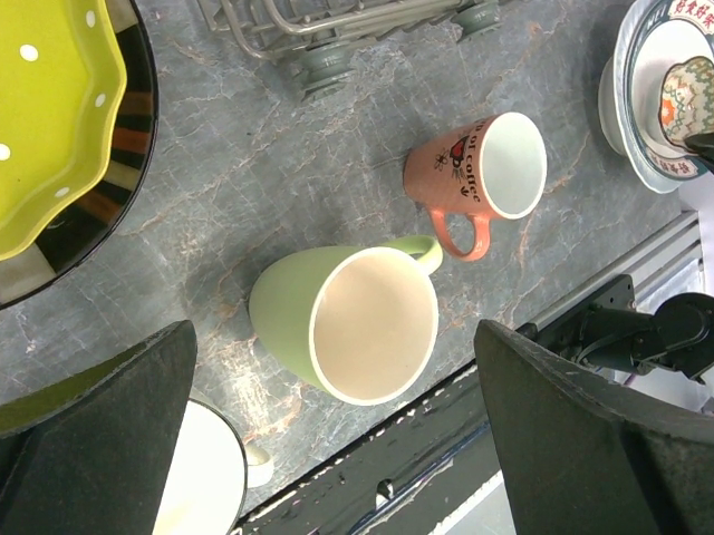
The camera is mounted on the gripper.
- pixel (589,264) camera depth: 54.0 centimetres.
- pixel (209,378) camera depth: 30.0 centimetres.
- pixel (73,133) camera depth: 22.6 centimetres.
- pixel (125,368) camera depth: 9.9 centimetres.
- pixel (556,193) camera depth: 49.5 centimetres.
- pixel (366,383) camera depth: 26.1 centimetres.
